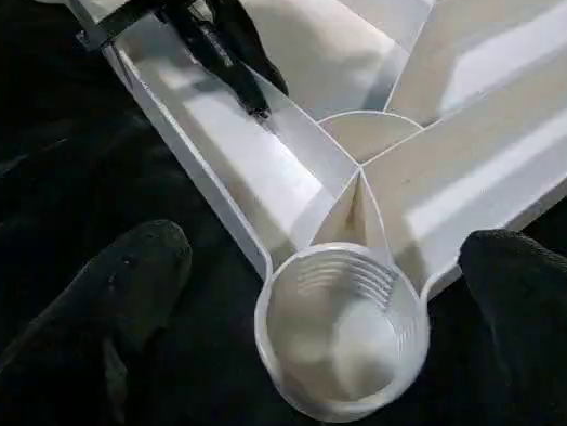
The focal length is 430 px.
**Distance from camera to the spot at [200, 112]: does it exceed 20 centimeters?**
yes

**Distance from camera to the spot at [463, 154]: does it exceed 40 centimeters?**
no

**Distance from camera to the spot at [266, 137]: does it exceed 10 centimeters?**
yes

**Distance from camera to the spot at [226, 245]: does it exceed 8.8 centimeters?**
yes

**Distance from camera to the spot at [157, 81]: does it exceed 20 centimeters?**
yes

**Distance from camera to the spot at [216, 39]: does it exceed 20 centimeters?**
yes

